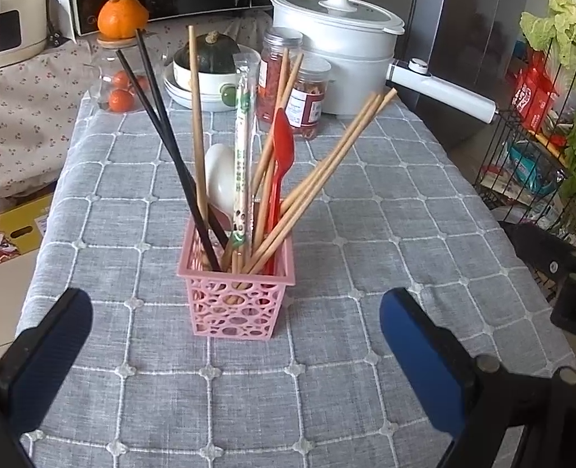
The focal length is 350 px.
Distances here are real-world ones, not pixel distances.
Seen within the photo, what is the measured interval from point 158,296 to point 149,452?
0.15m

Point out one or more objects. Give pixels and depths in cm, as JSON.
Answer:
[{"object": "white spoon", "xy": [219, 177], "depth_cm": 24.6}, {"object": "grey checked tablecloth", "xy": [362, 224], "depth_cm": 40.4}, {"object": "pink perforated utensil basket", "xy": [237, 297], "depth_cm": 23.9}, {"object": "red spoon", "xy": [282, 154], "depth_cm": 23.1}]

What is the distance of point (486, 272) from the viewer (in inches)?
14.69

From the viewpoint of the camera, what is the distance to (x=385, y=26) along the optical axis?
43.4 cm

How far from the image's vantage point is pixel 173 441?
21.7 centimetres

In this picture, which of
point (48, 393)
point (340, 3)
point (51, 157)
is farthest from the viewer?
point (51, 157)

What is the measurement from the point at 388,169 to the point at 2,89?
0.69 metres

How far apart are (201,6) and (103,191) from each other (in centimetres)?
44.4

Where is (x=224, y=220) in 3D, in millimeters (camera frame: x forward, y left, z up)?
(268, 50, 10)

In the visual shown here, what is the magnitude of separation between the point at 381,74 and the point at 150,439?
571mm

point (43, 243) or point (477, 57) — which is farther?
point (477, 57)

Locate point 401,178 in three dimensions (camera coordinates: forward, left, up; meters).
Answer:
(0.474, -0.165, 0.076)

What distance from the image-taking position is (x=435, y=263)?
37.7 centimetres

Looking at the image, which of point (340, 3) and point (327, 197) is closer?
point (327, 197)

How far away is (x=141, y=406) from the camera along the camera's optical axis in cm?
22.9

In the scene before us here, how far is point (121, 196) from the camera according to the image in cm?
37.0

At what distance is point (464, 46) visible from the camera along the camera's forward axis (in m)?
0.70

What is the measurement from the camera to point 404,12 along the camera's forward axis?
23.76 inches
